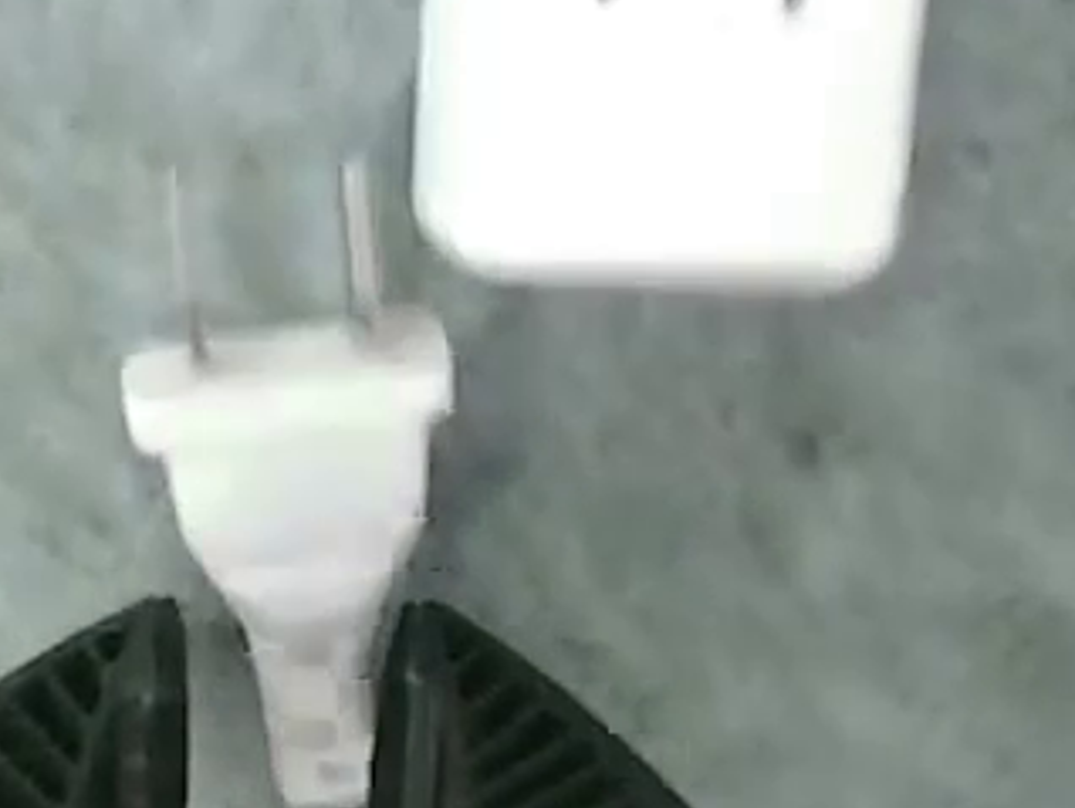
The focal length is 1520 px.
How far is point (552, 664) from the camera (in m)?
0.133
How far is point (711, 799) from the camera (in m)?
0.138
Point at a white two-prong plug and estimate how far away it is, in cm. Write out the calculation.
Pixel: (289, 434)
Opposite edges: (141, 449), (422, 509)
Apparent span = sqrt((422 - 141)^2 + (509 - 449)^2) = 287 px
Real span ≈ 2.1 cm
Distance from the camera = focal length * real span / apparent span = 1520 * 2.1 / 287 = 11.1 cm
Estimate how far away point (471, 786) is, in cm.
10.4
